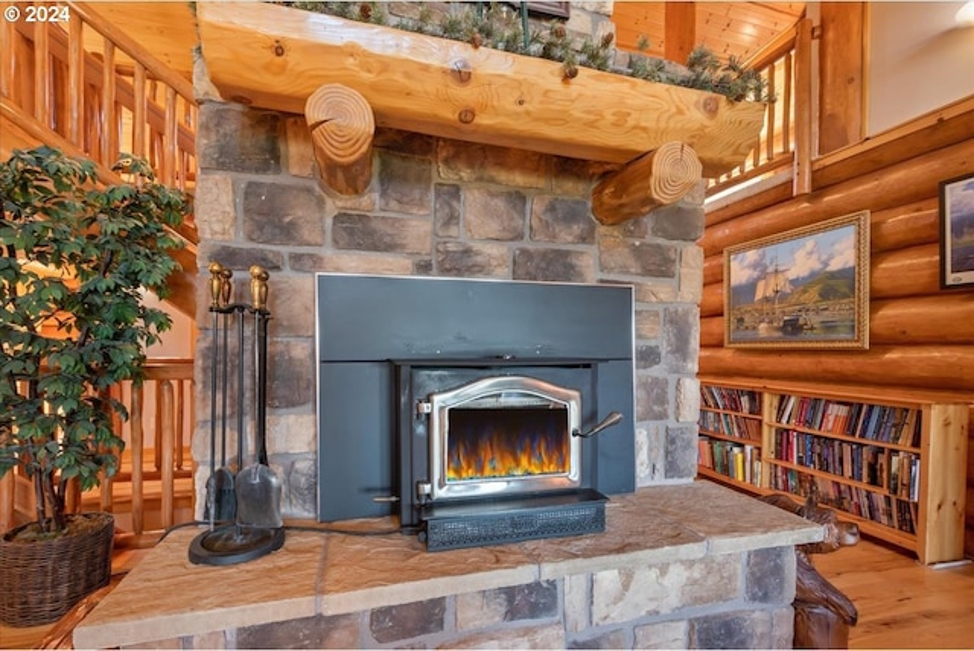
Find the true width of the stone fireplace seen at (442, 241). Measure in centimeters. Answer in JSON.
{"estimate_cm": 179.2}
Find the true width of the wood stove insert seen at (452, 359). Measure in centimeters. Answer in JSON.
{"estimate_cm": 105.0}
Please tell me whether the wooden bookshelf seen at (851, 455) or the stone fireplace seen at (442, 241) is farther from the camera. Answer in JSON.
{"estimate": "wooden bookshelf"}
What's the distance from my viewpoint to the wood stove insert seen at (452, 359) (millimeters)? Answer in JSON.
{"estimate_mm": 1731}
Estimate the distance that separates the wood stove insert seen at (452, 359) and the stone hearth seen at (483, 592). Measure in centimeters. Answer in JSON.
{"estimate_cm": 68.1}
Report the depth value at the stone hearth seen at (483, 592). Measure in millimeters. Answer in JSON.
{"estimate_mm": 1552}
